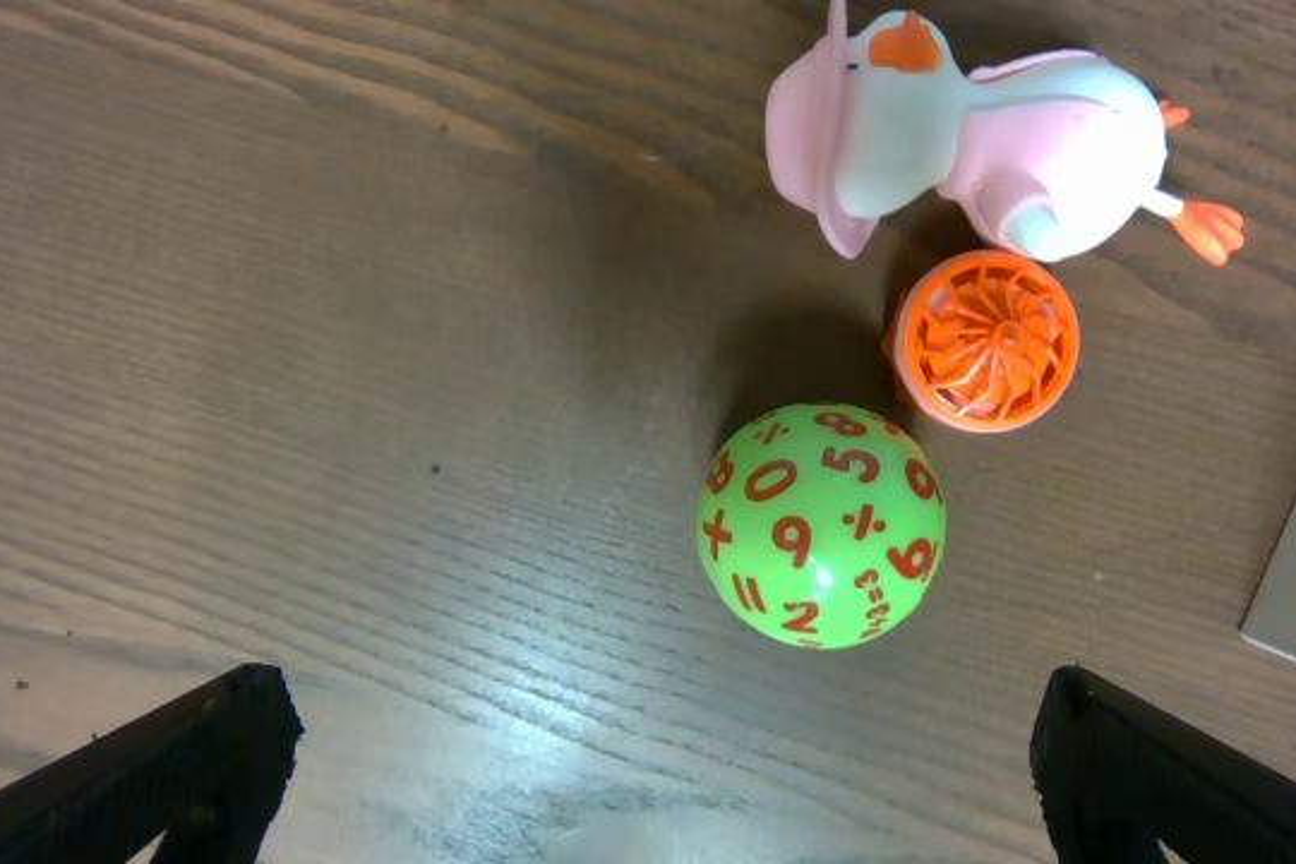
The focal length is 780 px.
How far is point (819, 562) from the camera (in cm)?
18.2
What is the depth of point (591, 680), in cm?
25.0
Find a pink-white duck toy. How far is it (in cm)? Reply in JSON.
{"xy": [1030, 135], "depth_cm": 19.6}
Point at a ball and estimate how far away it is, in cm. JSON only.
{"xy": [822, 514], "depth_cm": 18.2}
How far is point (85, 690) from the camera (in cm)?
25.5
